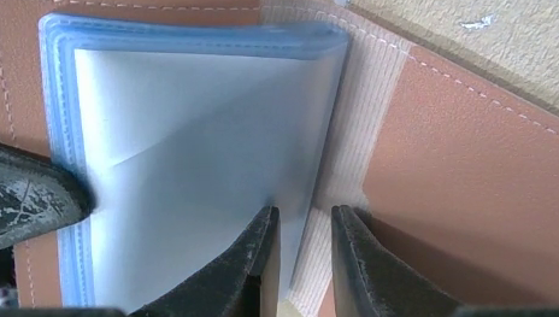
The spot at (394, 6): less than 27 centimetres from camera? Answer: yes
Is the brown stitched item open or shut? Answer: It is open, with its inside showing.
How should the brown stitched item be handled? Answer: Grip it gently by an edge so that it doesn't crease or tear.
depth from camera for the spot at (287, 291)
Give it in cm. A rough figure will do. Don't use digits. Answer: eighteen centimetres
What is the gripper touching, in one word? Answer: Wallet
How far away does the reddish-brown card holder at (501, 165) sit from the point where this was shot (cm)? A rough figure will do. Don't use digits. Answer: eleven centimetres
